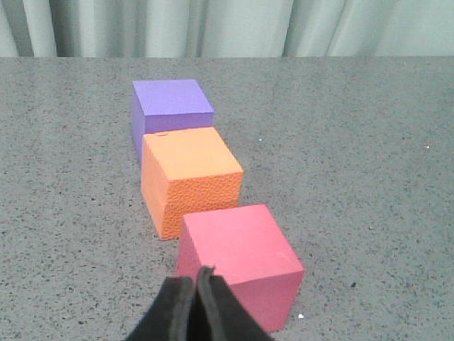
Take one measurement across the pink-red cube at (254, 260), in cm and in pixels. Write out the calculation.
Physical size ≈ 8.1 cm
Opposite edges: (185, 216), (298, 289)
Apparent size = √((298 - 185)² + (289 - 216)²) = 135 px
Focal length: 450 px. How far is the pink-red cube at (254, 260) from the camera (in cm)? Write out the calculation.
Depth = focal length × physical size / apparent size = 450 × 8.1 / 135 = 27.0 cm
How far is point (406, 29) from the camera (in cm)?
67.4
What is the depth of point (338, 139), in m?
0.487
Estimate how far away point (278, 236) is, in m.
0.279
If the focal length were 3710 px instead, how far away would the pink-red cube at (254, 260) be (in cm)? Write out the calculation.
Depth = focal length × physical size / apparent size = 3710 × 8.1 / 135 = 222.6 cm
